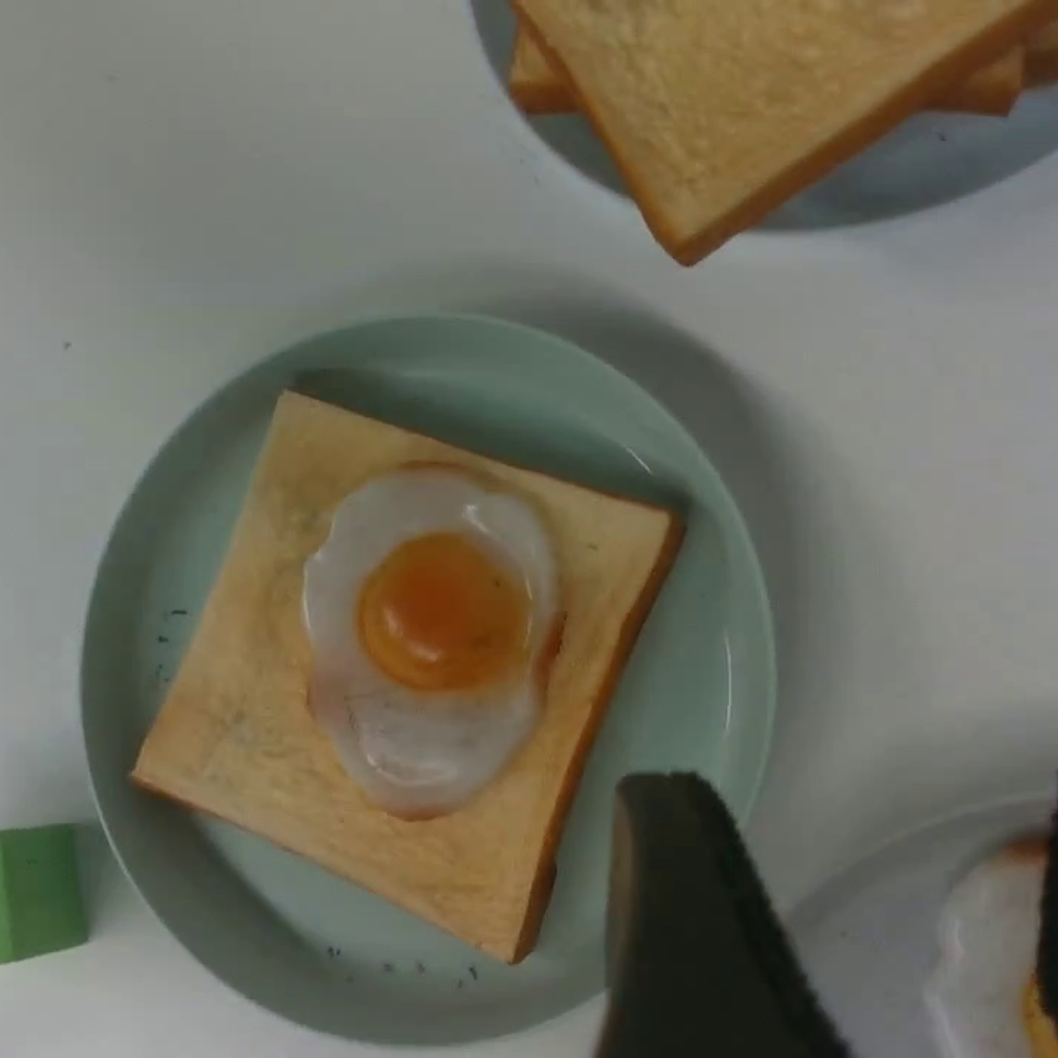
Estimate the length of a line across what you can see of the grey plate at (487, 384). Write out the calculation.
True span ≈ 18.5 cm
Edges: (190, 950), (647, 395)
Span in the image = √((647 - 190)² + (950 - 395)²) = 719 px
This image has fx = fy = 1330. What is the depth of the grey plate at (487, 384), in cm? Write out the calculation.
Depth = focal length × true span / span in the image = 1330 × 18.5 / 719 = 34.2 cm
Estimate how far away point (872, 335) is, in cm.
32.5
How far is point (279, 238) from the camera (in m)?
0.392
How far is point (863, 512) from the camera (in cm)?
32.0
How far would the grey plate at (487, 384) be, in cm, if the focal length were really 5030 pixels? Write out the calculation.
Depth = focal length × true span / span in the image = 5030 × 18.5 / 719 = 129.4 cm
